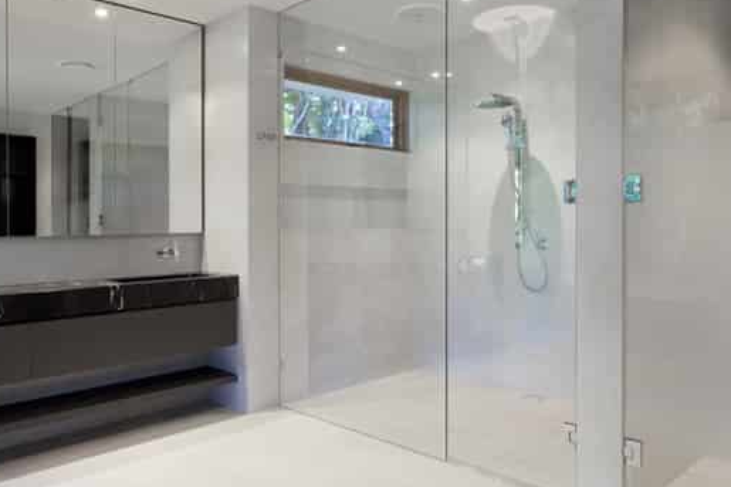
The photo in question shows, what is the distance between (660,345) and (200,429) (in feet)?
8.45

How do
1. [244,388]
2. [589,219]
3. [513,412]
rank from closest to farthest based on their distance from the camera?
1. [589,219]
2. [513,412]
3. [244,388]

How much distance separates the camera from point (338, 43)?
364 centimetres

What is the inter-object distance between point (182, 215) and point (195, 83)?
3.02 feet

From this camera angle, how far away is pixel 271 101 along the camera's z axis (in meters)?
3.84

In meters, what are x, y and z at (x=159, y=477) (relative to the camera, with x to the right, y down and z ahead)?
(-1.00, 1.14, 2.82)

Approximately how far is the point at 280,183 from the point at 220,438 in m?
1.65

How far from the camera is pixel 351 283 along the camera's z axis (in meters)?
3.75

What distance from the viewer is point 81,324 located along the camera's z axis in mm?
3101

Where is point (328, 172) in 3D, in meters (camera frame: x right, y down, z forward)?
(-0.24, -0.46, 3.80)

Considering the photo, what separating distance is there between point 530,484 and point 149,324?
2.22 m

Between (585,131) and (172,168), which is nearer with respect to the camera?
(585,131)

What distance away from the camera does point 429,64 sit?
321 cm

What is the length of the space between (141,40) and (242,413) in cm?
255

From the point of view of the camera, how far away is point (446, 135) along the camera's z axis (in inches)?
124

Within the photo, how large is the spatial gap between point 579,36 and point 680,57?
499 millimetres

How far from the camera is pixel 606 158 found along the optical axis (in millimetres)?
2378

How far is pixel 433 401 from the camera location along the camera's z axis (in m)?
3.24

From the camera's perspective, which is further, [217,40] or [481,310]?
[217,40]

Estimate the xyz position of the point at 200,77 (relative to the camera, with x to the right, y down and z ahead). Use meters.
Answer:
(-1.15, -1.15, 4.05)

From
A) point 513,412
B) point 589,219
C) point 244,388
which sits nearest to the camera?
point 589,219

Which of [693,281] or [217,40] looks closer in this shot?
[693,281]

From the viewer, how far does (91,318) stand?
3139 mm
